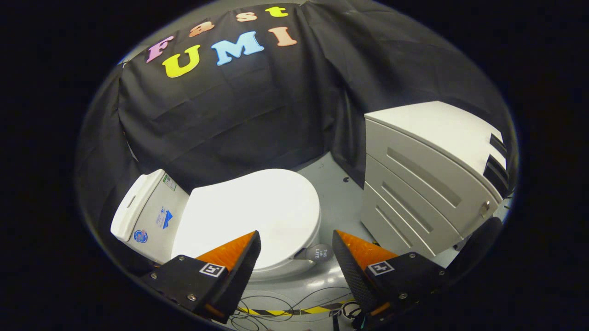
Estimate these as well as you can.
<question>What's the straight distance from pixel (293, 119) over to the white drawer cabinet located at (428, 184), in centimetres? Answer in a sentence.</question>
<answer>Measured point to point, pixel (293, 119) and the white drawer cabinet located at (428, 184) are 103.4 cm apart.</answer>
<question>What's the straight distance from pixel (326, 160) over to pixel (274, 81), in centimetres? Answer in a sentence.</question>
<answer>Measured point to point, pixel (326, 160) and pixel (274, 81) are 82.5 cm apart.</answer>
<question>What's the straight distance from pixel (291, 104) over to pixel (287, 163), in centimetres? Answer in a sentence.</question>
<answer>Measured point to point, pixel (291, 104) and pixel (287, 163) are 55.8 cm apart.</answer>
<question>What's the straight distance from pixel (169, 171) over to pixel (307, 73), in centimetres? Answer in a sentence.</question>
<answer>Measured point to point, pixel (169, 171) and pixel (307, 73) are 137.6 cm apart.</answer>
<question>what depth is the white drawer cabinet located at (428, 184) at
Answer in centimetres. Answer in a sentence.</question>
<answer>The camera sees the white drawer cabinet located at (428, 184) at a depth of 21.1 cm.</answer>
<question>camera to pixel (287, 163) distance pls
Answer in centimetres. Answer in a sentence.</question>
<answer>From the viewpoint of this photo, pixel (287, 163) is 126.0 cm away.</answer>
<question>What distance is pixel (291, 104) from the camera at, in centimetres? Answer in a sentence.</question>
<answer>The distance from the camera to pixel (291, 104) comes out to 100.8 cm.</answer>
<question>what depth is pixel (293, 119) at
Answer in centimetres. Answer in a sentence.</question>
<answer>Pixel (293, 119) sits 108.1 cm from the camera.</answer>
